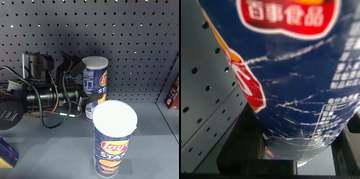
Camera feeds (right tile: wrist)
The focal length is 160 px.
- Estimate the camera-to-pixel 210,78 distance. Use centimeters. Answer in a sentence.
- Seen from the camera, pixel 210,78 lies at a depth of 14.1 cm.
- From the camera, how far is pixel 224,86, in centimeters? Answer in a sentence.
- The camera is separated from pixel 224,86 by 16.4 cm.
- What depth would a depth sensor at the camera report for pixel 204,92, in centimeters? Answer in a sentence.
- Pixel 204,92 is at a depth of 14.3 cm.
